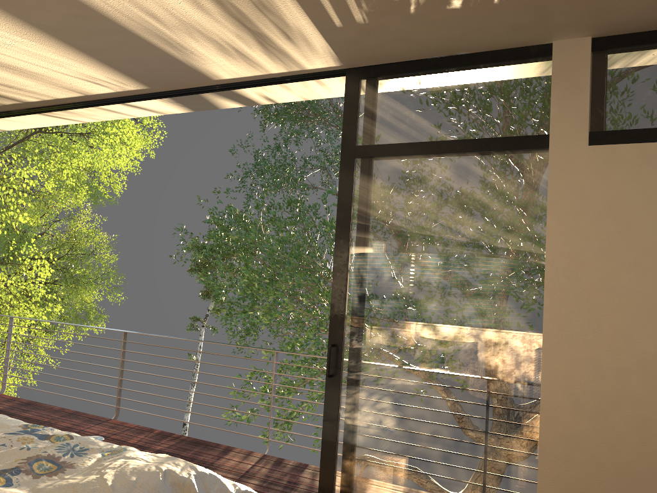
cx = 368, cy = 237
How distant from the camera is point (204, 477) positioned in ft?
6.98

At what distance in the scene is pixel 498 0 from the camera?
2.07 meters

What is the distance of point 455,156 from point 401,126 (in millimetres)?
337

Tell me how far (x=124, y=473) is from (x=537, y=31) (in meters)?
2.36

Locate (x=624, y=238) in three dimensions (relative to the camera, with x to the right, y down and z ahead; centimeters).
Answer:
(107, 0, 237)

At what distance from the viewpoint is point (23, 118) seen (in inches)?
190

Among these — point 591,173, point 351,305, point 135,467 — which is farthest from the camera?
point 351,305

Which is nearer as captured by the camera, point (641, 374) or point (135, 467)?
point (135, 467)

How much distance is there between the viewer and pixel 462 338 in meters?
2.66

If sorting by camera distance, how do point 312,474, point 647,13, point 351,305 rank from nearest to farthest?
point 647,13
point 351,305
point 312,474

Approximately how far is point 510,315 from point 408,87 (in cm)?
126

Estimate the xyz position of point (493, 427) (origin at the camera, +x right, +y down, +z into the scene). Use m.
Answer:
(0.56, 0.86, 2.56)

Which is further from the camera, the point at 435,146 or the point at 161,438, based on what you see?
the point at 161,438

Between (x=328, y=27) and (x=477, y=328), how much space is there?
58.7 inches

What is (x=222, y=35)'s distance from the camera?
8.14ft

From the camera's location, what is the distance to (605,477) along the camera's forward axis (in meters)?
2.31

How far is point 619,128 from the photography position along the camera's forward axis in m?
2.45

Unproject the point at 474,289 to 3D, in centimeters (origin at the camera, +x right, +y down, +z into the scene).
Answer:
(50, 24, 266)

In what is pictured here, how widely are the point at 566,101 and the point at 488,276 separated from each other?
86cm

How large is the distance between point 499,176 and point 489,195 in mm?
99

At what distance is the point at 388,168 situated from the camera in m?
2.92

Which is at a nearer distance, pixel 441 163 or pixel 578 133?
pixel 578 133

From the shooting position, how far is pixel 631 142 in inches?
95.3
